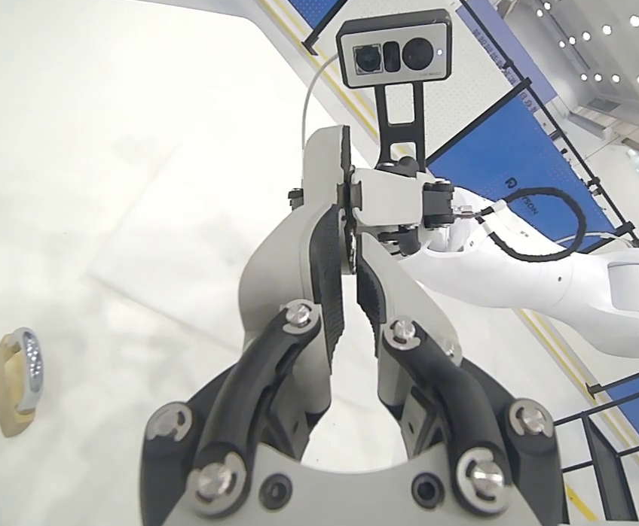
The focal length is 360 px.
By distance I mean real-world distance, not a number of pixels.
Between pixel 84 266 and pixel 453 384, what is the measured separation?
0.27 metres

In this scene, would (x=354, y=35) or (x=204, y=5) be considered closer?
(x=354, y=35)

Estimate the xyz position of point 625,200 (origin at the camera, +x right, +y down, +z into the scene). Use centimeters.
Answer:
(460.1, -92.9, 479.2)

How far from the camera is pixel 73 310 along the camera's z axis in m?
0.25

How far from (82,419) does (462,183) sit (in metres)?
3.26

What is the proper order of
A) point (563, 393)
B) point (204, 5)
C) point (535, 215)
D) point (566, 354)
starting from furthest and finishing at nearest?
point (566, 354) → point (563, 393) → point (535, 215) → point (204, 5)

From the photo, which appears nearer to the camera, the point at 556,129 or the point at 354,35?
the point at 354,35

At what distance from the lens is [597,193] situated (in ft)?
8.72

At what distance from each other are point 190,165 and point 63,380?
0.23 meters

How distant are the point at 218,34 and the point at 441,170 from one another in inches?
113.09

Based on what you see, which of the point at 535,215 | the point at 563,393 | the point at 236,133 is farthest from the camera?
the point at 563,393

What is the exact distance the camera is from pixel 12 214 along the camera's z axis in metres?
0.25

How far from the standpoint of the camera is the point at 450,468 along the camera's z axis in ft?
0.20

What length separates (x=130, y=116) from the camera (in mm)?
358

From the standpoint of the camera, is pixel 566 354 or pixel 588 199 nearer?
pixel 588 199

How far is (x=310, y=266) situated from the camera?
95 millimetres

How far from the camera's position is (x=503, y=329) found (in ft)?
9.57

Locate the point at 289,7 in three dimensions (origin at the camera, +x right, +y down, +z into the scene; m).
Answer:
(-0.266, -2.186, 2.960)

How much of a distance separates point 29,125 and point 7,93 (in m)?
0.03

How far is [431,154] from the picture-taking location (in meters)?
3.05

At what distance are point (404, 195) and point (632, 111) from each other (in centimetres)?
772.0

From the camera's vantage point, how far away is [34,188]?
10.46 inches

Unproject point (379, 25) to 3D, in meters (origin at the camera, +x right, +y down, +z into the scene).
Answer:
(0.033, -0.135, 0.193)
